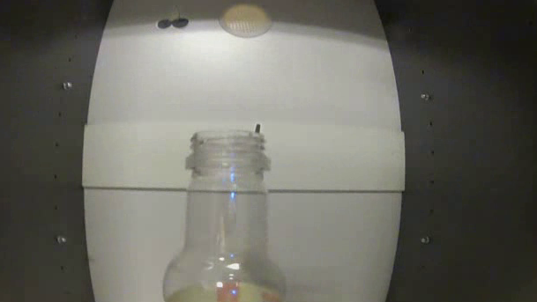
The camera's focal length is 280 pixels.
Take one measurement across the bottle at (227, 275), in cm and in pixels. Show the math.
Real size ≈ 5.0 cm
Edges: (163, 278), (279, 273)
Size in pixels = sqrt((279 - 163)^2 + (278 - 273)^2) = 116 px
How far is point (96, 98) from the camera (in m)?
0.247
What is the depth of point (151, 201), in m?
0.247
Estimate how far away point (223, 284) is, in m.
0.104
